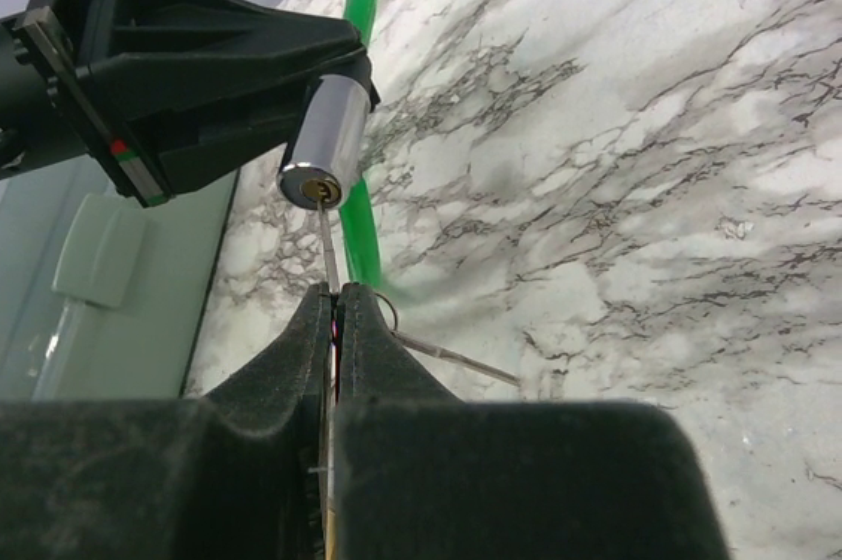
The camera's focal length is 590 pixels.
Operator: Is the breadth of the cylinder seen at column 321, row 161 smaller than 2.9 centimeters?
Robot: Yes
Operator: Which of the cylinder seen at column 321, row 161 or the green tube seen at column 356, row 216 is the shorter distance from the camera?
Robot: The cylinder
